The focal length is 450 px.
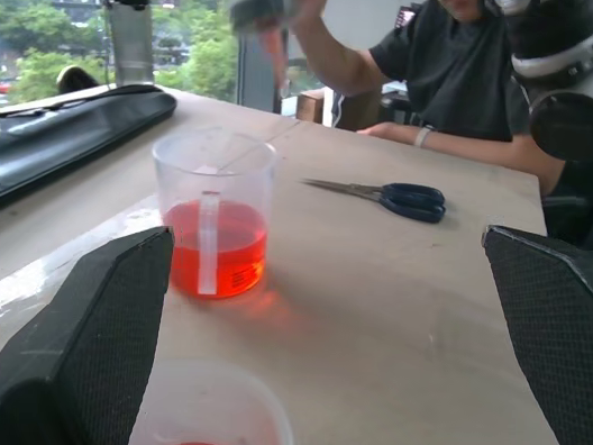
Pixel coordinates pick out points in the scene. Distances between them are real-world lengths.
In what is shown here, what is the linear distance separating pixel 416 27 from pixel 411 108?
178mm

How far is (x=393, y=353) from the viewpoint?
0.302 m

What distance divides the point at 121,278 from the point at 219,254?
0.241 meters

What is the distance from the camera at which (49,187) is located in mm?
446

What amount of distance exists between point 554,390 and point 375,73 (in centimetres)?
111.0

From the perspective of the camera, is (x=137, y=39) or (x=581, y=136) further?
(x=137, y=39)

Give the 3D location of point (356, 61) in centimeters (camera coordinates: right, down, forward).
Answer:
(14.3, -37.9, 104.8)

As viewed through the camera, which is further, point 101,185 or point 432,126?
point 432,126

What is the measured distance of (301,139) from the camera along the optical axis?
667 mm

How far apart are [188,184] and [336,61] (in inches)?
31.67

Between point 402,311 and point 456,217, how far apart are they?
18.5cm

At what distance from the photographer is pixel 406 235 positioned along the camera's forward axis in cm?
43.3

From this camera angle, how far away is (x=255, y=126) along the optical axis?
71.4 centimetres

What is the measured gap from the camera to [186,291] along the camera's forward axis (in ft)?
1.082

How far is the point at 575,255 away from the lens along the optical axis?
0.247 ft

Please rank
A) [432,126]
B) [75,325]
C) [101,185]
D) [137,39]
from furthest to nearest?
1. [432,126]
2. [137,39]
3. [101,185]
4. [75,325]

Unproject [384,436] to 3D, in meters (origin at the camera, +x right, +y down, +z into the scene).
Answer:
(0.049, 0.118, 0.246)

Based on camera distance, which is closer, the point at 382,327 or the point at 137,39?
the point at 382,327

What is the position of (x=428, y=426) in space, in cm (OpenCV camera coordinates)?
(7.5, 11.6, 25.5)

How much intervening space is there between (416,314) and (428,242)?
0.353 ft

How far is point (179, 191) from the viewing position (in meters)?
0.297

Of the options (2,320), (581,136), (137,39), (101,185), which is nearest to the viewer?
(2,320)

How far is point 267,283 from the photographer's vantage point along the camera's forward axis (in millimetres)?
348
